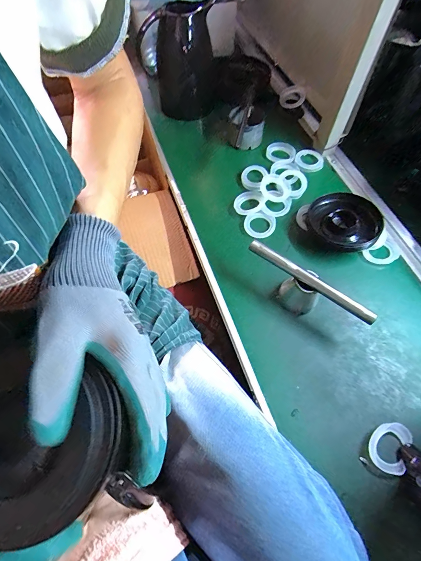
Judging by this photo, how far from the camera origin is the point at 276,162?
0.637 meters

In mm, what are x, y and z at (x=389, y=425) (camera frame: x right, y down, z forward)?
(235, 191, 409)

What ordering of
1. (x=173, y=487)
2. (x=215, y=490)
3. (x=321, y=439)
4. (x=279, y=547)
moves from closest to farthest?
(x=279, y=547)
(x=215, y=490)
(x=173, y=487)
(x=321, y=439)

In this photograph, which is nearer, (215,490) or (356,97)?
(215,490)

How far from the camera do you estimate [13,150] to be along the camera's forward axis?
0.166m

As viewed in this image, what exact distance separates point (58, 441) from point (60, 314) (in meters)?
0.076

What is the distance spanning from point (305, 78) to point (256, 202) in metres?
0.362

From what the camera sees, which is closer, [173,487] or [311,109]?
[173,487]

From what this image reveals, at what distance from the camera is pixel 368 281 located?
0.515m

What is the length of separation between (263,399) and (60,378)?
0.305 metres

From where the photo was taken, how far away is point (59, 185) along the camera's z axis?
0.665ft

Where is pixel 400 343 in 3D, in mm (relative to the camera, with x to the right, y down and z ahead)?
(286, 94, 469)

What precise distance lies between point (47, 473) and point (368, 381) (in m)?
0.413

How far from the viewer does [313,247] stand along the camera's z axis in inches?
21.70

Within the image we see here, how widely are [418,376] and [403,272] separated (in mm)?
178

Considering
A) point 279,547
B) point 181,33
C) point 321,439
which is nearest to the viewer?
point 279,547

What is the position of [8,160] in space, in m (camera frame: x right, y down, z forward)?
(-0.109, -0.065, 0.168)

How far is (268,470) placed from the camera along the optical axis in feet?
0.939

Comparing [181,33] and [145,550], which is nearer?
[145,550]

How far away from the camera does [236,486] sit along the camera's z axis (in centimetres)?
27.9

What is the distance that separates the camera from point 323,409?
42.6 centimetres

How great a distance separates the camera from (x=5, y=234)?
0.626 feet

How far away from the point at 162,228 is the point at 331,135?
408mm
